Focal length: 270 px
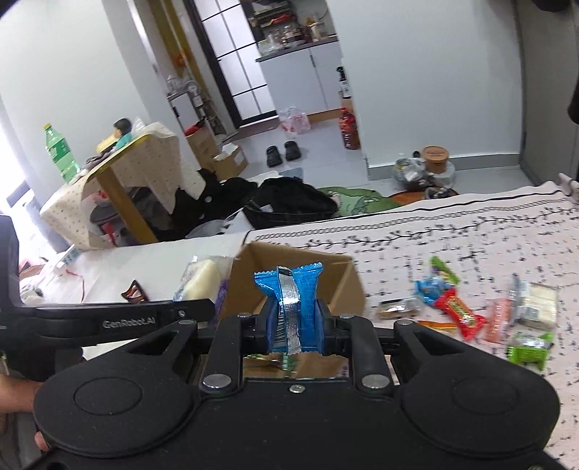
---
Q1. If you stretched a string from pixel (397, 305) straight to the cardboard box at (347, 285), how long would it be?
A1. Best guess: 8.9 centimetres.

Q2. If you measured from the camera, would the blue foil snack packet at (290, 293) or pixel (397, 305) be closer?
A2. Looks like the blue foil snack packet at (290, 293).

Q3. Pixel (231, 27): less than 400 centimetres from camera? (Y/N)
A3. Y

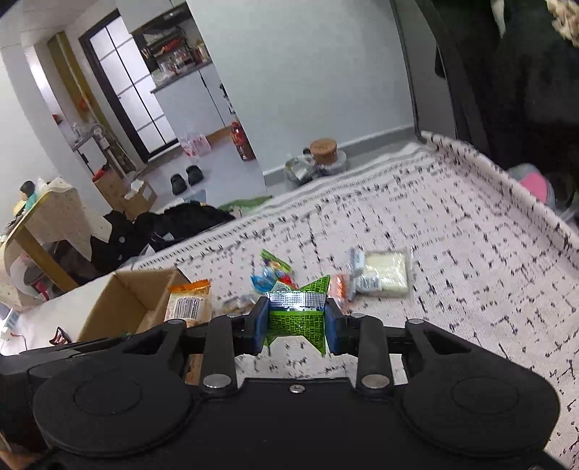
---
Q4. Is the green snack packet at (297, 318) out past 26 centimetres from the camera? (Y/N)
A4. N

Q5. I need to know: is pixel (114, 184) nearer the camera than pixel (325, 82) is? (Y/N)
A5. N

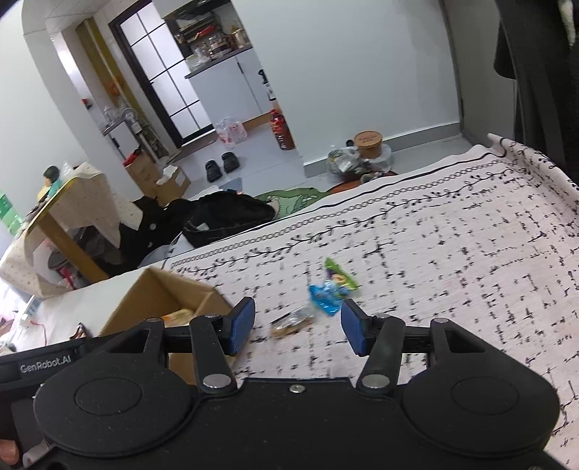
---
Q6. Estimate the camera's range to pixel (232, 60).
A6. 195.5 centimetres.

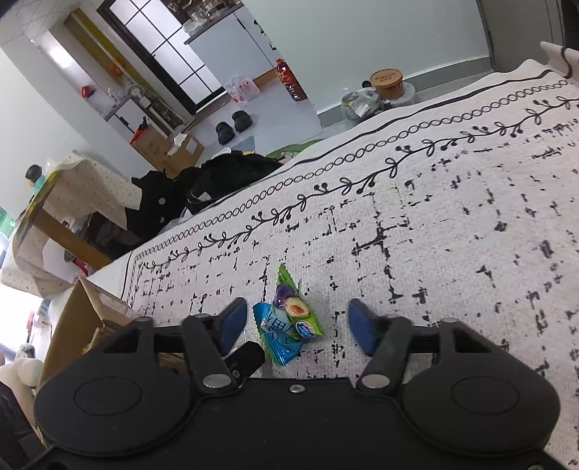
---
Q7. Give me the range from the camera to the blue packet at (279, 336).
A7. 16.2 centimetres from the camera.

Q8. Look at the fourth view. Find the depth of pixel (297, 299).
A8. Depth: 16.0 centimetres.

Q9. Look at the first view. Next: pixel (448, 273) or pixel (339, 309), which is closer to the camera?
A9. That's pixel (339, 309).

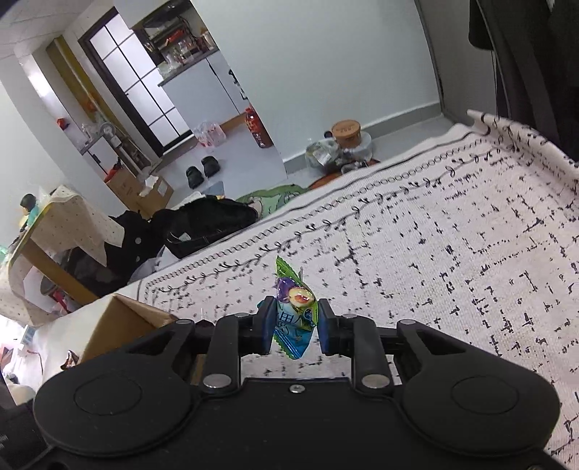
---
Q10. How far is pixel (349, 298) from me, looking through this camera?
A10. Looks like 27.6 centimetres.

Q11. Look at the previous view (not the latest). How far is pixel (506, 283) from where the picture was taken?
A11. Estimated at 11.3 centimetres.

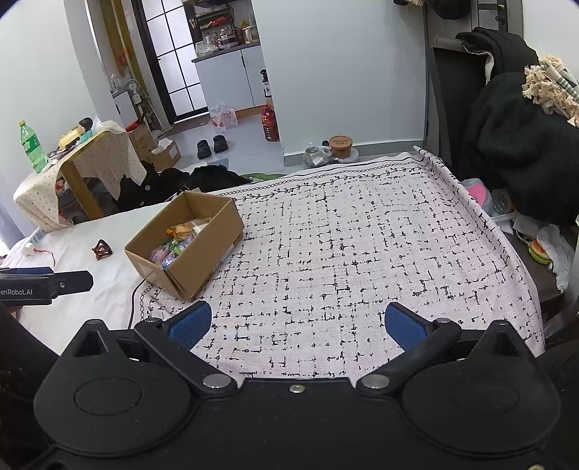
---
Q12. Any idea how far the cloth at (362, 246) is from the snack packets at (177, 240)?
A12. My estimate is 38.7 centimetres.

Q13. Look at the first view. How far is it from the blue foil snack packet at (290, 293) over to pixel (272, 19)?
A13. About 299.1 centimetres, straight-line.

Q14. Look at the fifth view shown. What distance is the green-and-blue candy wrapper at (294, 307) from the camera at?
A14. Its depth is about 13.3 centimetres.

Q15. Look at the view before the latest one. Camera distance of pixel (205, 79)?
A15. Its depth is about 197.8 centimetres.

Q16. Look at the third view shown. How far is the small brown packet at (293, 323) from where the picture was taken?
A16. The camera is 29.9 centimetres from the small brown packet at (293, 323).

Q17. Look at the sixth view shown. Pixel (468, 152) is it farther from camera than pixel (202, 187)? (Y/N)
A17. N

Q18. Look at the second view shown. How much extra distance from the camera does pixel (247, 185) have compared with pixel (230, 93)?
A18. My estimate is 41.2 centimetres.

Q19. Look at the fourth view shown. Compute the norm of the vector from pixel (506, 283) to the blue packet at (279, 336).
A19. It comes to 14.0 centimetres.

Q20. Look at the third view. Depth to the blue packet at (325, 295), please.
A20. The camera is 30.2 centimetres from the blue packet at (325, 295).

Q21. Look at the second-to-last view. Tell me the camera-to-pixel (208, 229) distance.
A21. The depth is 105.1 centimetres.

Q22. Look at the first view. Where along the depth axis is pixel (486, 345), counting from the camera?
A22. Roughly 23.8 centimetres.

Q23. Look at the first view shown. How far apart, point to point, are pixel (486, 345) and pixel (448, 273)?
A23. My estimate is 10.8 centimetres.

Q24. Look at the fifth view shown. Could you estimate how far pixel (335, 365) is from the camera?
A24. The camera is 23.6 centimetres from pixel (335, 365).

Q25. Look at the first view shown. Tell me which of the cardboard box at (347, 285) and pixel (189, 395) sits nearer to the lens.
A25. Pixel (189, 395), it seems.

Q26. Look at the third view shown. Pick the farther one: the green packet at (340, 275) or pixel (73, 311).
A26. Probably pixel (73, 311).

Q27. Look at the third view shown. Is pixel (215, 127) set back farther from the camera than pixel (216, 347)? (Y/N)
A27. Y

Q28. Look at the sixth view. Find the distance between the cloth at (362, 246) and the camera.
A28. Somewhere near 49.4 centimetres.

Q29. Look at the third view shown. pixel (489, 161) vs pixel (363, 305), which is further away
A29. Pixel (489, 161) is the farther one.

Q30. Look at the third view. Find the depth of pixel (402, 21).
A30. It's about 86.6 centimetres away.

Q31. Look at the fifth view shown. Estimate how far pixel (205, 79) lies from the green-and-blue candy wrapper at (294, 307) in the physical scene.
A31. Just about 247.3 centimetres.

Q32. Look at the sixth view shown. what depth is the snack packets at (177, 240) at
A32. Estimated at 55.2 centimetres.

